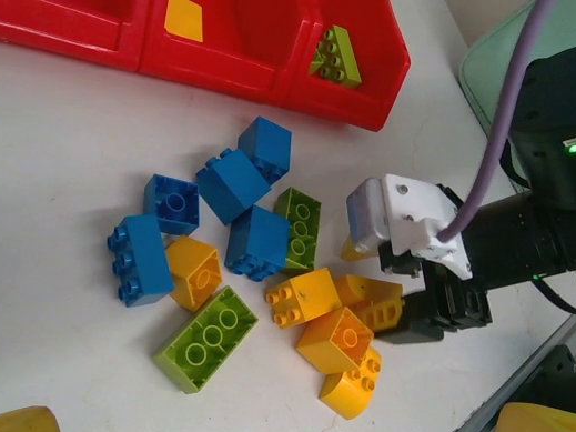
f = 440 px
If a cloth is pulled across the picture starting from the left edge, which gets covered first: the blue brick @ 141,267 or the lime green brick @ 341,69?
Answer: the blue brick
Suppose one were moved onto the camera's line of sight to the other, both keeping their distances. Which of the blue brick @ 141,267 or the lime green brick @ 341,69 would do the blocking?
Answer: the blue brick
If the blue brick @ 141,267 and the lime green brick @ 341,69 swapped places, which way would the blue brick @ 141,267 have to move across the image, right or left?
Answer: right
